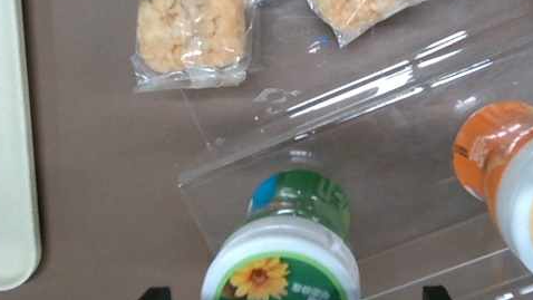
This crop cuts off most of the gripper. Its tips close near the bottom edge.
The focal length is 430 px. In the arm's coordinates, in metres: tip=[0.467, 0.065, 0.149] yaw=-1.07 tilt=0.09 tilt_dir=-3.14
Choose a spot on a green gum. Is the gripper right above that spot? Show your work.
Green gum: at (282, 293)
Going straight down, the gripper lands at: (301, 291)
Gap right in the image ≈ -0.005 m
Gap up in the image ≈ 0.006 m
Image right, in the arm's axes = (cos(yaw), sin(yaw)) = (cos(-1.07), sin(-1.07)) = (0.480, -0.877)
Image up, in the arm's axes = (-sin(yaw), cos(yaw)) = (0.877, 0.480)
Move = gap right × image right + gap up × image up = -0.005 × (0.480, -0.877) + 0.006 × (0.877, 0.480) = (0.003, 0.007) m
New position = tip + move = (0.467, 0.065) + (0.003, 0.007) = (0.470, 0.072) m
Distance to move = √(0.003² + 0.007²) = 0.008 m
Lined up (within 0.02 m)? 0.008 < 0.02, so yes
